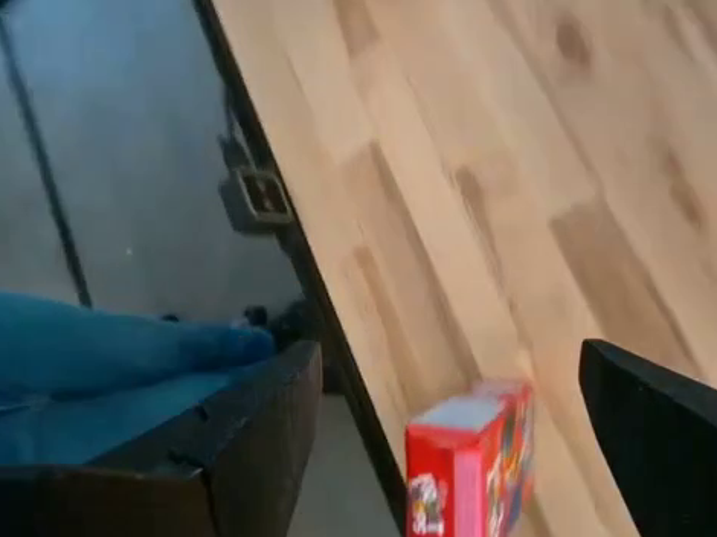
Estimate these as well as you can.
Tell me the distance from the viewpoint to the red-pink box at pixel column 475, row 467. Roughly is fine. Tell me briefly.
Close to 24 cm.
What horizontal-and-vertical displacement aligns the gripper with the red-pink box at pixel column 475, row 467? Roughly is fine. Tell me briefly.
Jog 2 cm right and 11 cm down.
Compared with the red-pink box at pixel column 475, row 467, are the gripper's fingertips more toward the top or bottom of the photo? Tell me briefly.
The gripper's fingertips are closer to the top edge than the red-pink box at pixel column 475, row 467.
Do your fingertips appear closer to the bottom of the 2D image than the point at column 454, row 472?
No.
